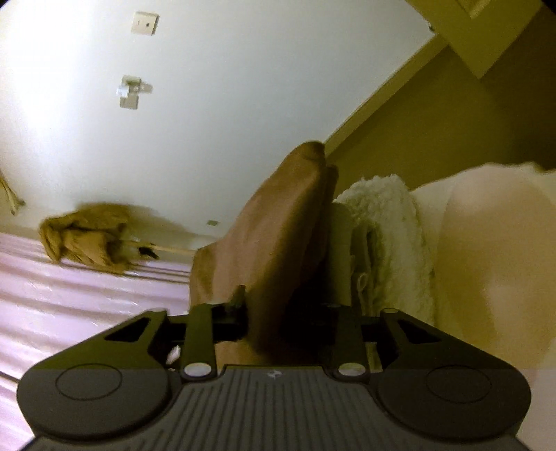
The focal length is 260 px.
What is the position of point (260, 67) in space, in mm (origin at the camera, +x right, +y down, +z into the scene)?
(-76, -684, 865)

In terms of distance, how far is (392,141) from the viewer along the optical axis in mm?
938

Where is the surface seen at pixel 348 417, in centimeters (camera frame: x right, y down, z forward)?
(1.4, 3.5, 4.2)

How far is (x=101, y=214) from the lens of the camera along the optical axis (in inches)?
60.01

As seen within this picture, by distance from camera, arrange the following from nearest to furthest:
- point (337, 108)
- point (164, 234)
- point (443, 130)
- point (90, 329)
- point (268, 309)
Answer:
point (268, 309) → point (443, 130) → point (337, 108) → point (90, 329) → point (164, 234)

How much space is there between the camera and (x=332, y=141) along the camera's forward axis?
1.268 metres

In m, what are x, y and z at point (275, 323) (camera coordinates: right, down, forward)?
(-0.002, 0.035, 0.103)

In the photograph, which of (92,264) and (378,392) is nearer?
(378,392)

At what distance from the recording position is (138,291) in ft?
5.723

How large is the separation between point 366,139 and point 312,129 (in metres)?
0.281

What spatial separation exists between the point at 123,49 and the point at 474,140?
4.216ft

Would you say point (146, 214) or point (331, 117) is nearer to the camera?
point (331, 117)

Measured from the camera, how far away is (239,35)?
0.723 metres

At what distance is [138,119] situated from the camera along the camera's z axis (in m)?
1.028

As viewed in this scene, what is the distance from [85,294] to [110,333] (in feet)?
6.729

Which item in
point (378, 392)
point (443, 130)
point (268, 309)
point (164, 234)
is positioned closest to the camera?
point (378, 392)

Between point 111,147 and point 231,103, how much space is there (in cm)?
72.5

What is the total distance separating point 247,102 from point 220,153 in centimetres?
37.1

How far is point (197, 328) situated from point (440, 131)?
960 mm

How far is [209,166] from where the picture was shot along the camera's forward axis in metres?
1.425

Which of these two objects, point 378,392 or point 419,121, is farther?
point 419,121

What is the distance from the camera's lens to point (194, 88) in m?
0.928

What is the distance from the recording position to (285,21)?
674mm
